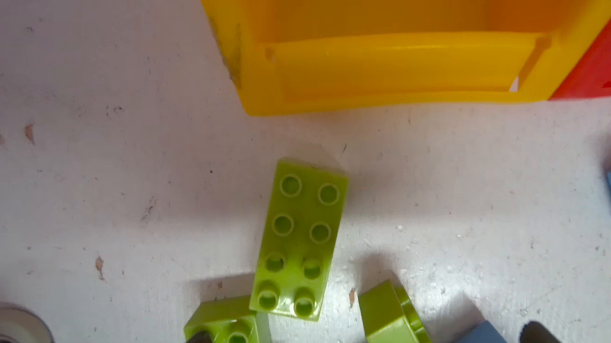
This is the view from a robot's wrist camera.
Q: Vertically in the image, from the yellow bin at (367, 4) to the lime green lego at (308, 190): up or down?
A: down
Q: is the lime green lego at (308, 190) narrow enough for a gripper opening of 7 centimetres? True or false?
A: true
